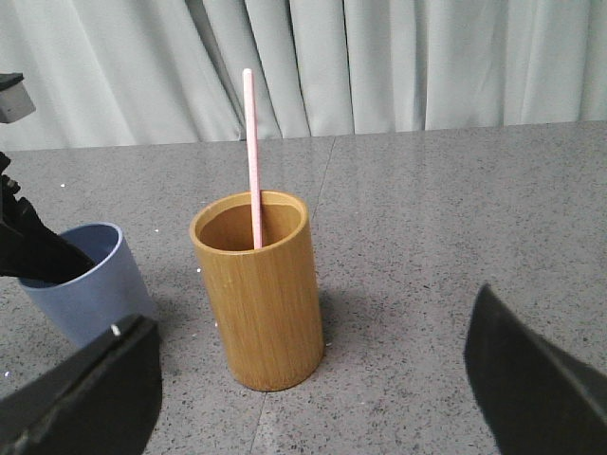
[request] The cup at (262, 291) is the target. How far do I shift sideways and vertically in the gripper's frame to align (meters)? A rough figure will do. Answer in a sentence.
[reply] It's 0.03 metres left and 0.08 metres down in the gripper's frame.
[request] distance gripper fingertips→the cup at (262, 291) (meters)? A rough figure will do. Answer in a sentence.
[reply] The gap is 0.19 metres.
